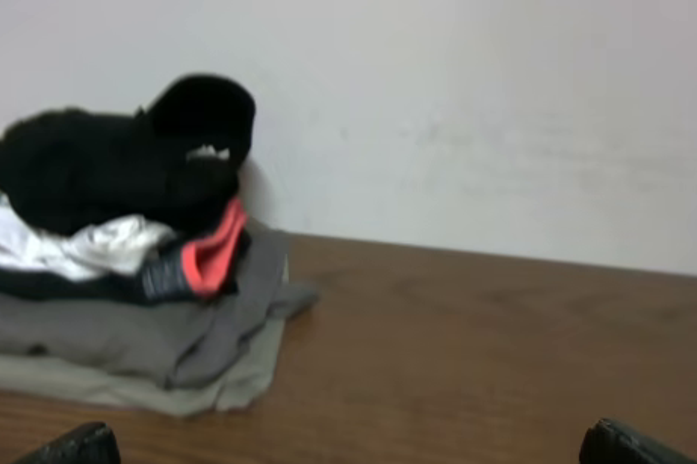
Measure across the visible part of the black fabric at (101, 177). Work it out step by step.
Actual size ≈ 19.8 cm
Edges: (9, 201), (250, 140)
Size in the image = √((250 − 9)² + (201 − 140)²) = 249 px
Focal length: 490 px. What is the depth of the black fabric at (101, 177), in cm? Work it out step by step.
Depth = focal length × actual size / size in the image = 490 × 19.8 / 249 = 39.0 cm
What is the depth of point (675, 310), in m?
0.576
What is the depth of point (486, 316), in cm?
51.9
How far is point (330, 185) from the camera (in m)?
0.607
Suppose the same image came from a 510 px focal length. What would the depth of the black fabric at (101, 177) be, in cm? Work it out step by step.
Depth = focal length × actual size / size in the image = 510 × 19.8 / 249 = 40.6 cm
